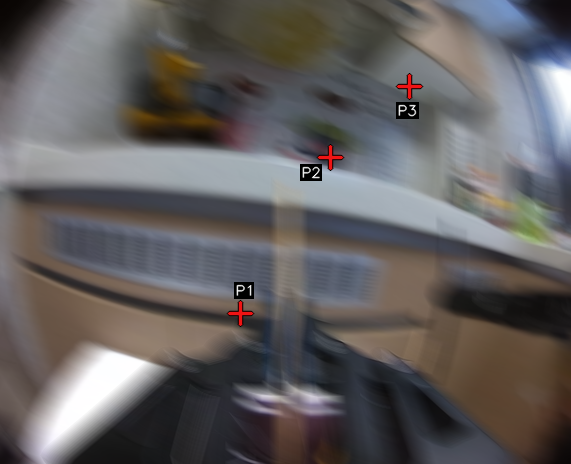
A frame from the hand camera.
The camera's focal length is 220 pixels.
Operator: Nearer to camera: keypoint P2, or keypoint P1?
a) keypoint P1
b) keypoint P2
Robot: a)
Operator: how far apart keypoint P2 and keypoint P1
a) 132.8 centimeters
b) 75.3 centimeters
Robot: b)
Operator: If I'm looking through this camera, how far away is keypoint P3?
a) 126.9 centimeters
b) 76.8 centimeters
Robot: b)
